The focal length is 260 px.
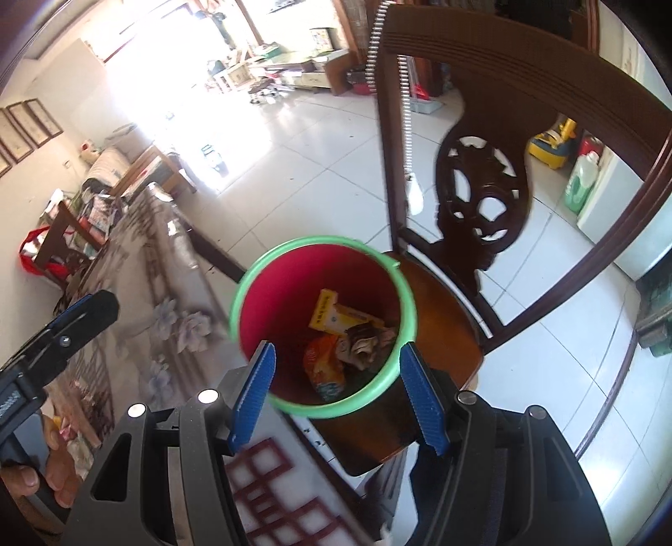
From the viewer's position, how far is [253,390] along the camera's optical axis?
88 millimetres

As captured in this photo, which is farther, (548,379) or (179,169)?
(179,169)

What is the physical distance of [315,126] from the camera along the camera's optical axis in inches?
69.59

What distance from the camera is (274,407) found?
0.796 ft

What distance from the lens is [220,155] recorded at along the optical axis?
2074 millimetres

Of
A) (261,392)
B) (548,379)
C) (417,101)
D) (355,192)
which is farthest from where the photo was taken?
(417,101)

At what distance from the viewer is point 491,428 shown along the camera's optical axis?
5.6 cm

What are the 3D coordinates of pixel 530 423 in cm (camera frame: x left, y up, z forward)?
(-6.1, -4.4, 5.5)

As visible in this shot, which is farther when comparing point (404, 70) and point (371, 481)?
point (371, 481)

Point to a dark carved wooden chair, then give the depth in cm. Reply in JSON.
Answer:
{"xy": [483, 202], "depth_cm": 31.1}

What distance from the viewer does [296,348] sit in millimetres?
495

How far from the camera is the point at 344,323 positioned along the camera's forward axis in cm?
46.1

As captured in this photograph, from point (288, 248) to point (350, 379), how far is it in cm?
23.7

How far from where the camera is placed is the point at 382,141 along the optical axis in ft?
1.261

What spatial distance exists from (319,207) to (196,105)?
4.678 meters

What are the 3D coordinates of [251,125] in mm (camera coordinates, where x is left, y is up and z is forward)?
(866, 1607, 2175)

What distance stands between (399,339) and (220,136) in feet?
9.686

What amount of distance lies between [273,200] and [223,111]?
263.2 cm
